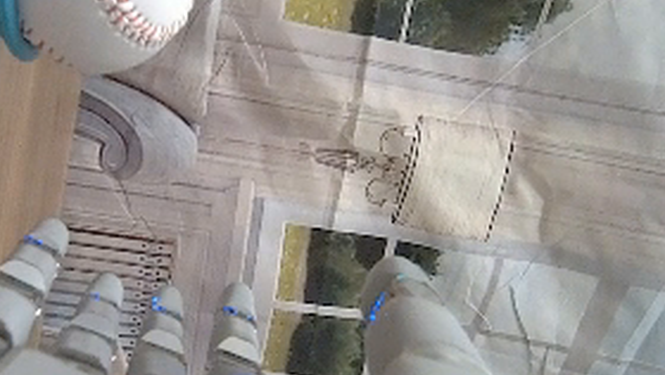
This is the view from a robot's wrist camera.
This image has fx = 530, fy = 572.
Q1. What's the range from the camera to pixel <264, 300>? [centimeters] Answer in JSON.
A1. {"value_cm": 59.2}

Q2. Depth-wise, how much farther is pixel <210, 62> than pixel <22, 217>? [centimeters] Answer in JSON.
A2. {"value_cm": 20.4}

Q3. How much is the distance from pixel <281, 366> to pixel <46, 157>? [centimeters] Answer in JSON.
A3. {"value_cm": 35.1}

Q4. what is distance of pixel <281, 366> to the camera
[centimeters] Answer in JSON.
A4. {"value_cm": 60.6}

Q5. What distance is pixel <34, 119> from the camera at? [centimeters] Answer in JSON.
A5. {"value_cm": 34.4}

